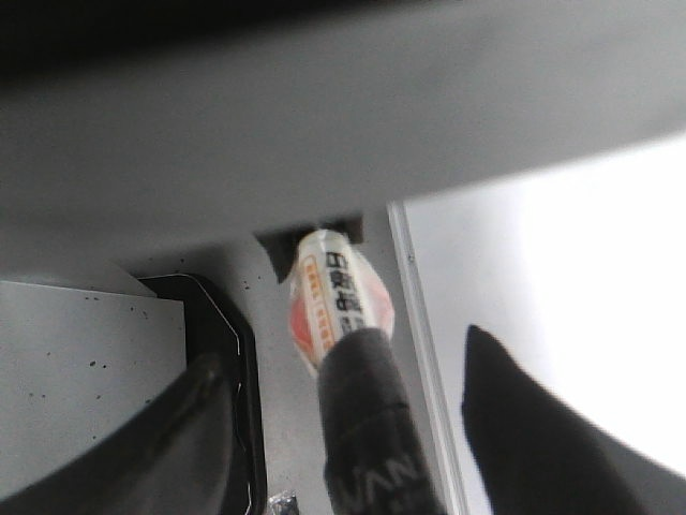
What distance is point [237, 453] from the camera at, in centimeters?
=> I'd say 90.7 cm.
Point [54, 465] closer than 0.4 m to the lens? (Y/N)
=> N
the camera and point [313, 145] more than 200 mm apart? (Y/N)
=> N
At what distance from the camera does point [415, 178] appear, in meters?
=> Roughly 0.134 m.
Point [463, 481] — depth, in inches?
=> It's 13.7 in away.
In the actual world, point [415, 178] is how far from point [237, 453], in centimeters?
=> Around 87.9 cm, point to point.
